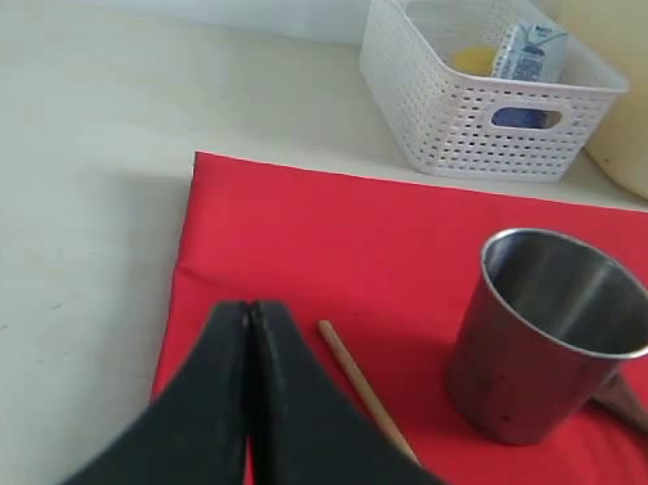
Operator: Would a small pan to the left move the cup closer to the edge of the picture?
Robot: Yes.
Operator: In the camera view, is neither 'the gripper is left of the cup' nor 'the cup is right of the gripper' false?
Robot: Yes.
